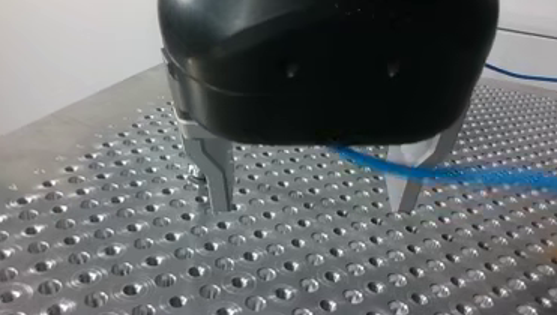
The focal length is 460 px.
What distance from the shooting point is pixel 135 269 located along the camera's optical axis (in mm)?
198

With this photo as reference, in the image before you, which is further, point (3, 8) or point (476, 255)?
point (3, 8)

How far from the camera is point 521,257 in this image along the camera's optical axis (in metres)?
0.25

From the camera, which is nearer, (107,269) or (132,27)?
(107,269)

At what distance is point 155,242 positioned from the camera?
0.22 m

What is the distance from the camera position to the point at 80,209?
23.3 cm

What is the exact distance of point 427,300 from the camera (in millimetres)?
207

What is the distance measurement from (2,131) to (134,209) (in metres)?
1.50

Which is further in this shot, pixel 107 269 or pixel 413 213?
pixel 413 213

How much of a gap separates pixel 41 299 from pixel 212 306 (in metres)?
0.07

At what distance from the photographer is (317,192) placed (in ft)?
0.95

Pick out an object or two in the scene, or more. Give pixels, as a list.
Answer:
- cable [481,177]

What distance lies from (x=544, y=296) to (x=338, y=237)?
103 mm

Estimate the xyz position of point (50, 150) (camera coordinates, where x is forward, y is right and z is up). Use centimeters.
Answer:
(28.6, -14.2, 0.4)

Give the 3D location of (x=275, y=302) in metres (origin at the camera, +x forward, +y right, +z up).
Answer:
(0.192, -0.001, -0.062)

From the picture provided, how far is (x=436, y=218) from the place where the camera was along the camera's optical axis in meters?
0.28

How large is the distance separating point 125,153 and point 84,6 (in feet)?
3.67

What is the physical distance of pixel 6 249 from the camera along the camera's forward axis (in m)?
0.20
